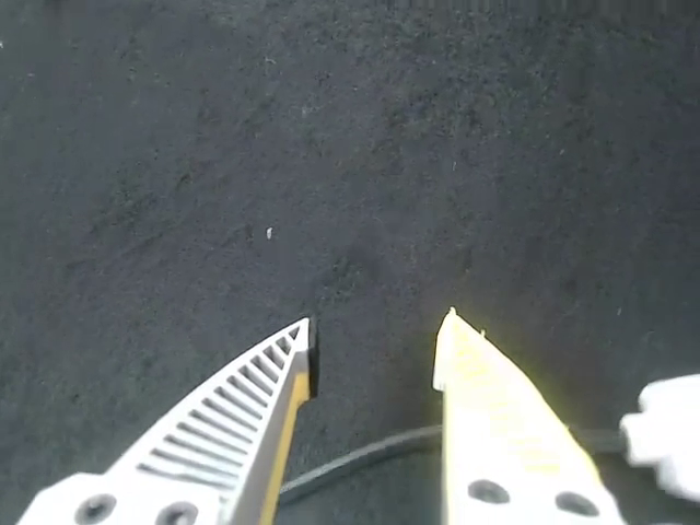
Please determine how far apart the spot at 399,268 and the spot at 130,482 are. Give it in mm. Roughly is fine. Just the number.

111

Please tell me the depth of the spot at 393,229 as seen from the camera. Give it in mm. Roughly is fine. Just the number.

174

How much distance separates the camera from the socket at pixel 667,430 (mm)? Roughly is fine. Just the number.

132

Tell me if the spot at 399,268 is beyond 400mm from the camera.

no

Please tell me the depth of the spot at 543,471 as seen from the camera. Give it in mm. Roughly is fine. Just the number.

80

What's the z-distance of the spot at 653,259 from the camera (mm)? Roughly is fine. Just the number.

154

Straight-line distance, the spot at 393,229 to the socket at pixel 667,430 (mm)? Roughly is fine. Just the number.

98

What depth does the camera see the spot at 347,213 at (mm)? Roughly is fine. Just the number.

179

